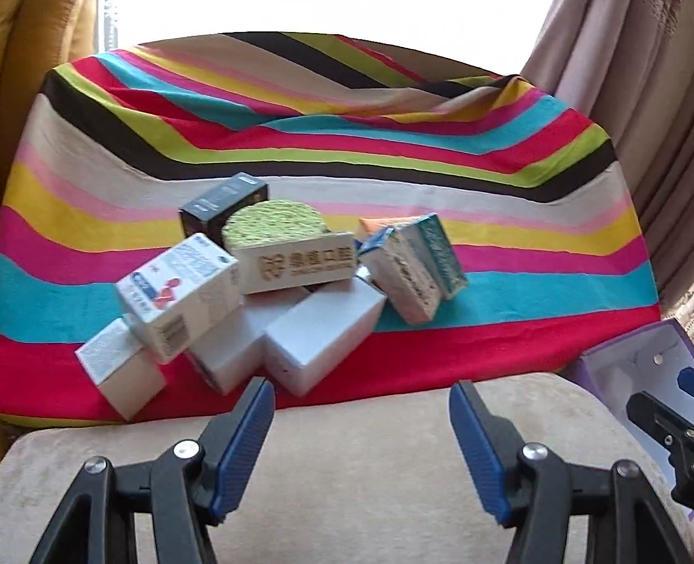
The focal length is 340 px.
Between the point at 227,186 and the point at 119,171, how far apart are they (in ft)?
0.52

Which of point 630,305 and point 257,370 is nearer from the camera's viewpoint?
point 257,370

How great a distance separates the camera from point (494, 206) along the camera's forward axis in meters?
0.44

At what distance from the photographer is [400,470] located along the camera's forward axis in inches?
4.96

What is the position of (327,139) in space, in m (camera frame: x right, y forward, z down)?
(-0.033, 0.501, -0.225)

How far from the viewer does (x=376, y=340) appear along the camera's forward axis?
9.93 inches

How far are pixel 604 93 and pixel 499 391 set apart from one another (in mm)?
664

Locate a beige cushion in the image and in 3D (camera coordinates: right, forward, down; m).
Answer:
[345, 502], at (-0.001, 0.110, 0.085)

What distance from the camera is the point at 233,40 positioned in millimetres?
470

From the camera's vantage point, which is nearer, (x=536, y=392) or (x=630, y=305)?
(x=536, y=392)

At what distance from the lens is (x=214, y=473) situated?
67 millimetres

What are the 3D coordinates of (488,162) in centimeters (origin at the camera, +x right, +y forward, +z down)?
(26.0, 56.2, -22.3)

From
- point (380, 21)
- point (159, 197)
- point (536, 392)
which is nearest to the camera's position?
point (536, 392)

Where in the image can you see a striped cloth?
[495, 183]

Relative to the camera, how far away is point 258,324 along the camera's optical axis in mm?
205

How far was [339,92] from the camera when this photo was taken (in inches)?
22.61

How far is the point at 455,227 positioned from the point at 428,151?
223mm

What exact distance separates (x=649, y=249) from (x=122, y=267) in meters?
1.28

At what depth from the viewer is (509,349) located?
26.3cm
